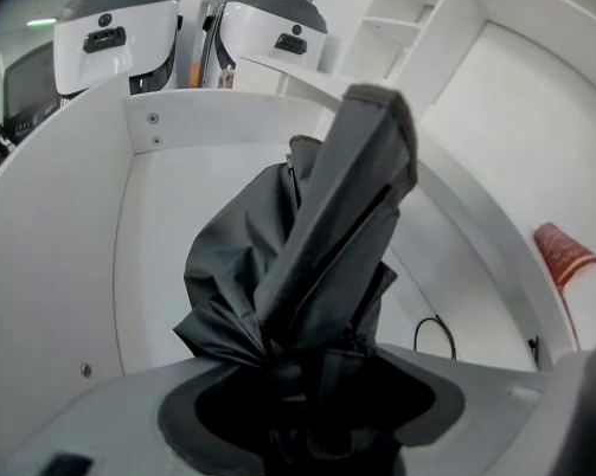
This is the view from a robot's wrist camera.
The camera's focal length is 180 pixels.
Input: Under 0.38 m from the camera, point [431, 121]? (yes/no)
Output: no
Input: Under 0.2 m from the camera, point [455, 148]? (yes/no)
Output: no
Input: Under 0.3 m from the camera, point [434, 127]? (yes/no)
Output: no
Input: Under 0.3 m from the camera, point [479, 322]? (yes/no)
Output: no
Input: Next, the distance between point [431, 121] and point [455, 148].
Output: 135 mm
